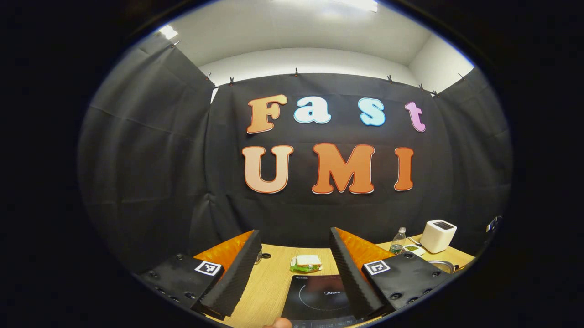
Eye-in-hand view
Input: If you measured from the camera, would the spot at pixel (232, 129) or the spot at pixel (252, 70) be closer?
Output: the spot at pixel (232, 129)
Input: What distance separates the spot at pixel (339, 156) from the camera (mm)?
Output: 785mm
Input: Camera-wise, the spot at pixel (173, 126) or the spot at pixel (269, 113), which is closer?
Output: the spot at pixel (173, 126)
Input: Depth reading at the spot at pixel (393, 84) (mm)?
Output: 793mm
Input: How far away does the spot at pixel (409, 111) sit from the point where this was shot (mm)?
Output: 725mm
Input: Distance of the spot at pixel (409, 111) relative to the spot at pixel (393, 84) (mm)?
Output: 319mm
